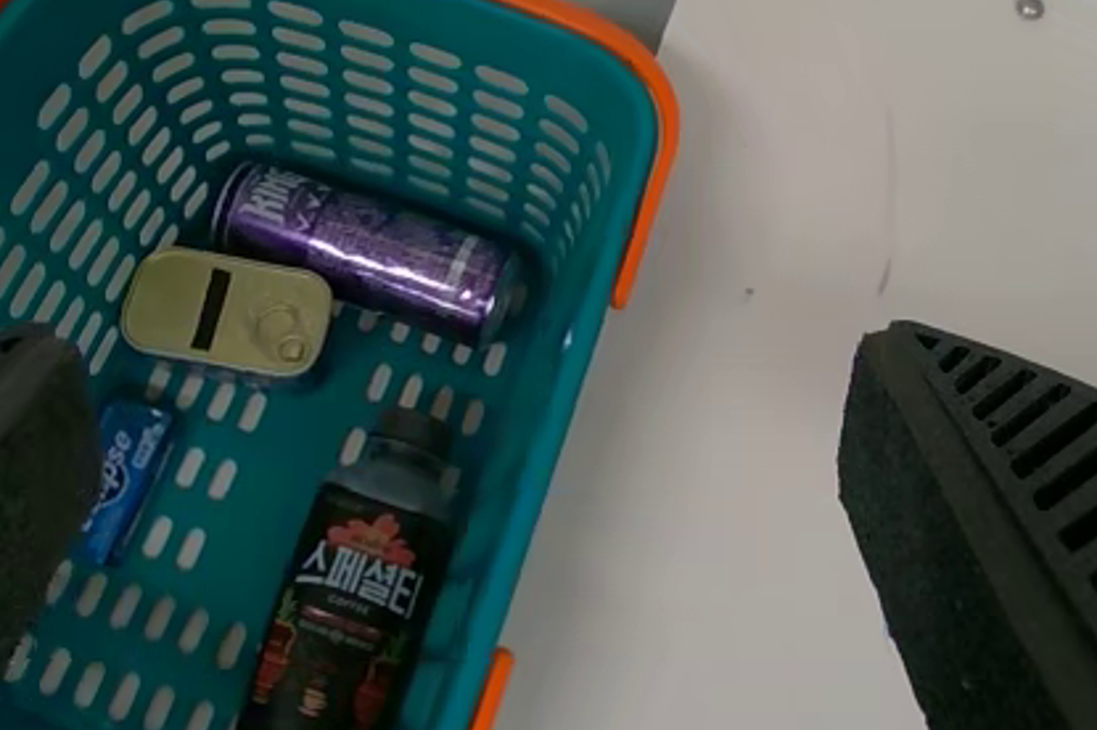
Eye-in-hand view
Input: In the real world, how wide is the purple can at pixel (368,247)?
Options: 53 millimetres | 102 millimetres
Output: 53 millimetres
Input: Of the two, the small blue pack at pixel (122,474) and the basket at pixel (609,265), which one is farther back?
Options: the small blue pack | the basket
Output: the small blue pack
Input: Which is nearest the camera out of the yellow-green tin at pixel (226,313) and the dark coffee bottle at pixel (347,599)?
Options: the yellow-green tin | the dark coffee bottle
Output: the dark coffee bottle
